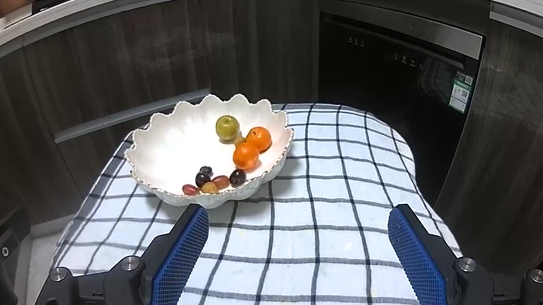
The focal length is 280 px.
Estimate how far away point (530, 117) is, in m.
0.38
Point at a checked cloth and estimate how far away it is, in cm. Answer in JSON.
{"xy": [317, 261], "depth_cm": 31.2}
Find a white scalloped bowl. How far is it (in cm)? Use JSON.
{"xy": [168, 144], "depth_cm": 49.0}
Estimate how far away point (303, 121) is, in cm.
59.4
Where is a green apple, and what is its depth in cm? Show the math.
Location: (228, 128)
Edges: (225, 115), (229, 143)
Size in the image = sqrt((229 - 225)^2 + (143 - 115)^2) = 28 px
Real size ≈ 5.4 cm
Distance from the camera = focal length * real size / size in the image = 280 * 5.4 / 28 = 54.0 cm
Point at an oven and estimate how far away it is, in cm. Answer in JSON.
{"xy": [397, 71], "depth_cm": 67.7}
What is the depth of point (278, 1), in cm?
84.9
